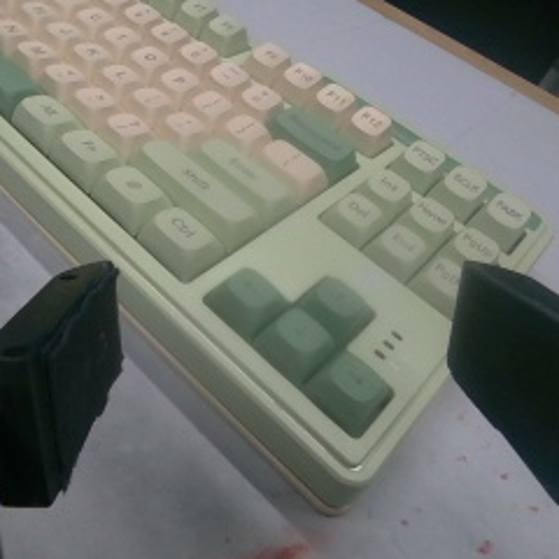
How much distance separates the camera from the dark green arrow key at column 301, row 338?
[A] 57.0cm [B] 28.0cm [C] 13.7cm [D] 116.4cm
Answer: [C] 13.7cm
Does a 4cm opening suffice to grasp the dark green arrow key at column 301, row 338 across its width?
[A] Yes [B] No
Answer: [A] Yes
